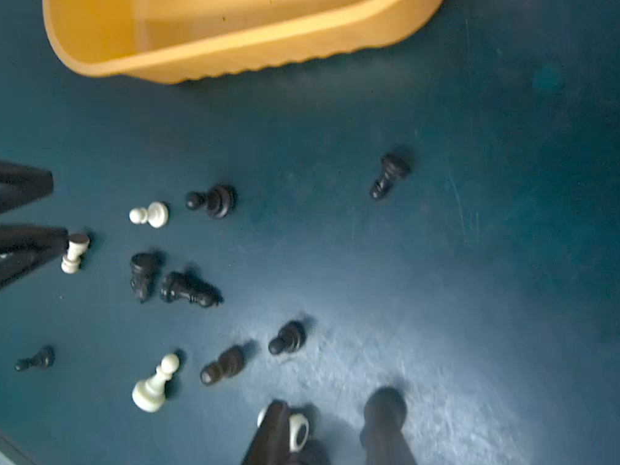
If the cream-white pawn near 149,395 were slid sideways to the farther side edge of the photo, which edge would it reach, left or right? right
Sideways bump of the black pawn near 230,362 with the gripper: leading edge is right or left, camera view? left
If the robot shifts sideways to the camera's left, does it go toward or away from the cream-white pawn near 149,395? toward
